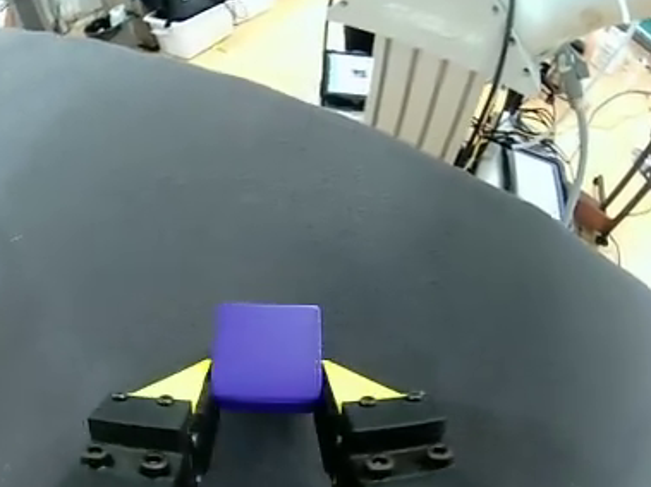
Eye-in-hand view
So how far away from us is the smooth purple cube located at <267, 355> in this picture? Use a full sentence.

Measured from the camera, the smooth purple cube located at <267, 355> is 95mm away.

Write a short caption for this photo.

A gripper holds a smooth block above a dark surface in a cluttered room.

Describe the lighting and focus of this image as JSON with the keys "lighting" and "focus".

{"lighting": "bright, with the background partly washed out", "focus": "slightly soft"}

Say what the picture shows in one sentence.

The picture shows a two-fingered gripper with an object between its jaws over a dark surface, with cables and equipment on the floor behind.

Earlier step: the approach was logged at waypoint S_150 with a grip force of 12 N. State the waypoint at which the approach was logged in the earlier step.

The approach was logged at waypoint S_150.

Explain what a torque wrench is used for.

A torque wrench is used to tighten a nut or bolt to a specific torque.

